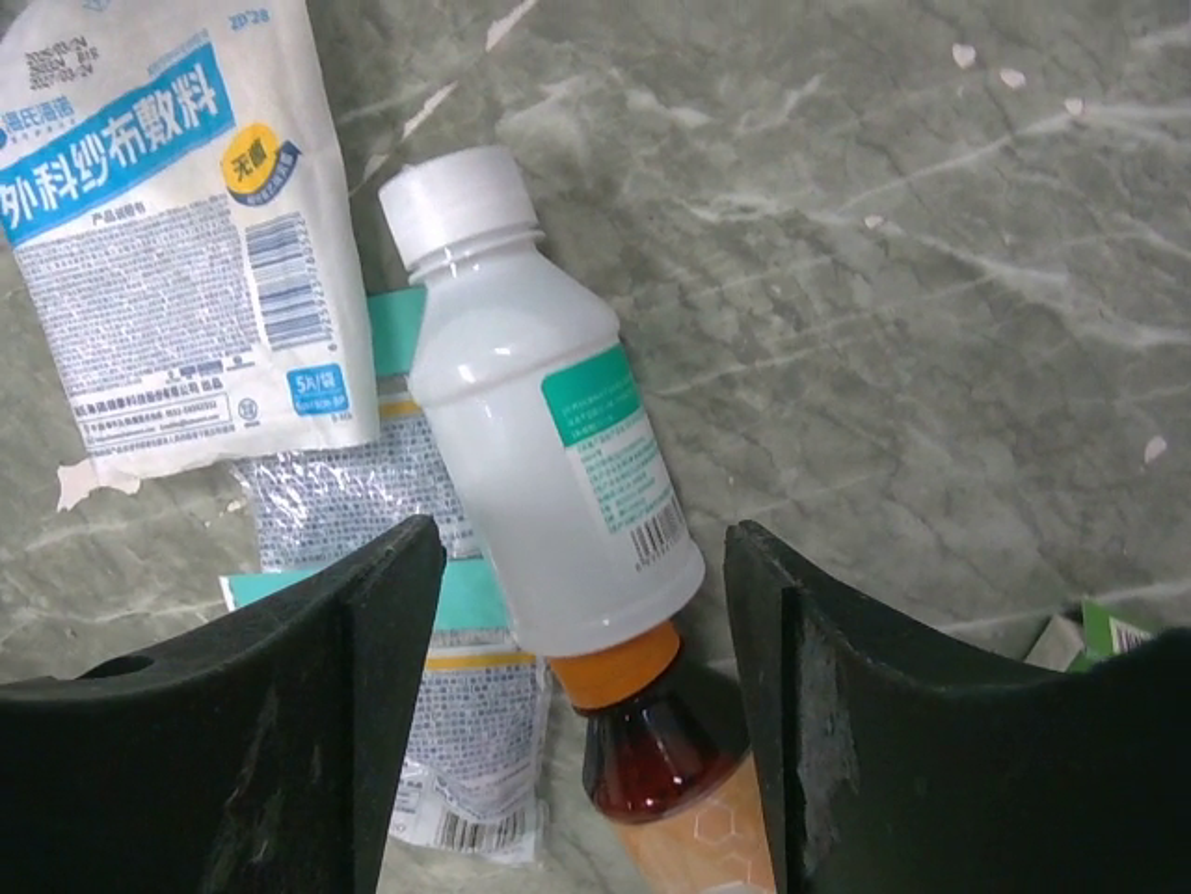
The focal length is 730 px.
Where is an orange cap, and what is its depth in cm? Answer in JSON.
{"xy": [598, 680], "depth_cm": 15.5}
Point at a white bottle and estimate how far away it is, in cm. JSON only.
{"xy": [523, 386], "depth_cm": 13.6}
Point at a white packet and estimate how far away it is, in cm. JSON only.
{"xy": [175, 222], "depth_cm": 16.5}
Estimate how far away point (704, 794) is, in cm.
15.2
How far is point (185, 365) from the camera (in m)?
0.17
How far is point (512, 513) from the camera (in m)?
0.14
